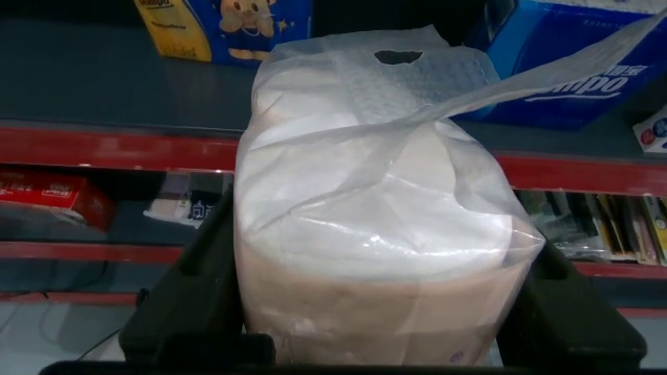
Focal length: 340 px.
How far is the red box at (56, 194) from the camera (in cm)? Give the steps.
Actual size ≈ 7.5 cm
Endpoints: (53, 215), (59, 174)
Size in pixels = √((59 - 53)² + (215 - 174)²) = 41 px
Distance = focal length · actual size / size in pixels = 340 · 7.5 / 41 = 62.2 cm
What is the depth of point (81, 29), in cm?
38.1
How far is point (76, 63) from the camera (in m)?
0.360
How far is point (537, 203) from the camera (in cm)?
77.2
